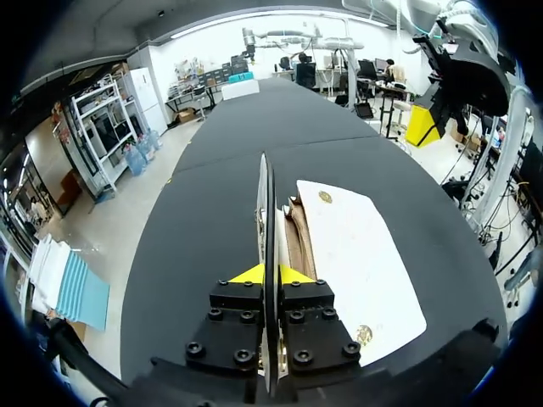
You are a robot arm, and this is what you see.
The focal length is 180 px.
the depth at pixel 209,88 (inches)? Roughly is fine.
Around 162 in.
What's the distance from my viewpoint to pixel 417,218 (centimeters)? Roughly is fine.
Around 25 cm.
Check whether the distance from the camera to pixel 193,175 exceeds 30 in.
Nope.
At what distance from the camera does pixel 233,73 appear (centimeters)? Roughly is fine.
Around 399 cm.
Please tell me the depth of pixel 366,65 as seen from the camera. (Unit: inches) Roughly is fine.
Around 65 in.
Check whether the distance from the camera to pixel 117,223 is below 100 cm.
Nope.
